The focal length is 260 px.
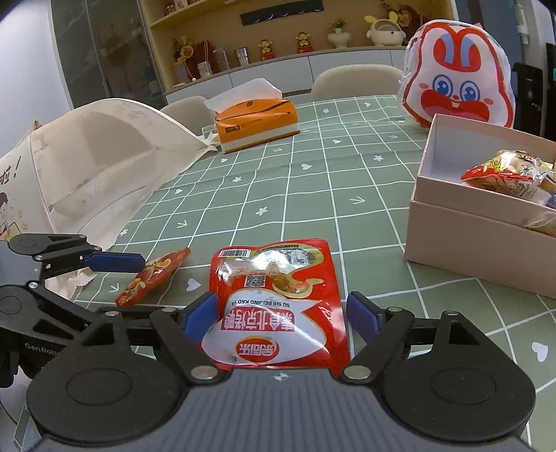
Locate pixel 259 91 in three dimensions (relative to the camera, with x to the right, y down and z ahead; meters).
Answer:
(-0.042, -0.279, 0.449)

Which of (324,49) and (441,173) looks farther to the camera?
(324,49)

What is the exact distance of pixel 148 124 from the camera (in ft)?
1.518

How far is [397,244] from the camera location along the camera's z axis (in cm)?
19.4

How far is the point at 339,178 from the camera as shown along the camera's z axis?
0.986 ft

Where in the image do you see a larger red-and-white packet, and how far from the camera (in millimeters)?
(278,306), 128 millimeters

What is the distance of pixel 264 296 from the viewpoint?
0.134m

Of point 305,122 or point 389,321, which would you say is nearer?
point 389,321

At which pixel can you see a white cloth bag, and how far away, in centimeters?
(90, 167), 44.3 centimeters

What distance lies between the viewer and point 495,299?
126 mm

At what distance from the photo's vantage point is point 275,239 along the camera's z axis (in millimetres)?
232

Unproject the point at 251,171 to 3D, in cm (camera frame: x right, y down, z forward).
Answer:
(-4.2, -9.2, 36.7)

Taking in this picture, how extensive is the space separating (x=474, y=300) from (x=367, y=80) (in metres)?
0.844

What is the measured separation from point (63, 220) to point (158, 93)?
1.275 m

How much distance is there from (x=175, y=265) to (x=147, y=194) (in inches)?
10.61

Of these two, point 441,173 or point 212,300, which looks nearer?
point 212,300

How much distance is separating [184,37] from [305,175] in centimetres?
158.7

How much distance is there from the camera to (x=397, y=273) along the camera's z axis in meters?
0.171

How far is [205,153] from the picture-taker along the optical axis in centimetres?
50.2
